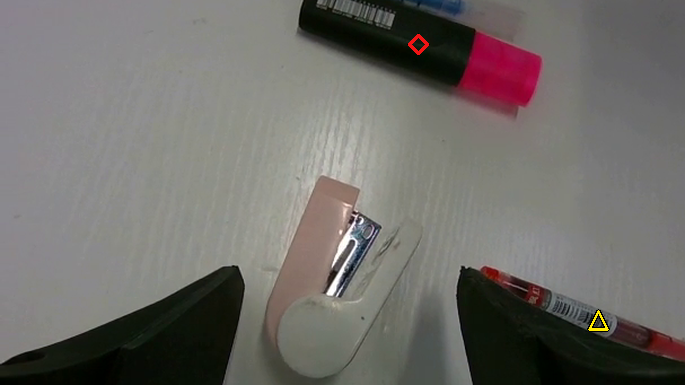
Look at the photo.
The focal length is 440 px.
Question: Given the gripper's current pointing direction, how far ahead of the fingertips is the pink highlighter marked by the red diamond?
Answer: 9.3 centimetres

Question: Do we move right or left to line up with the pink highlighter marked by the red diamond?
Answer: Right

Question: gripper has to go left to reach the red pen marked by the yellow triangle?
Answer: No

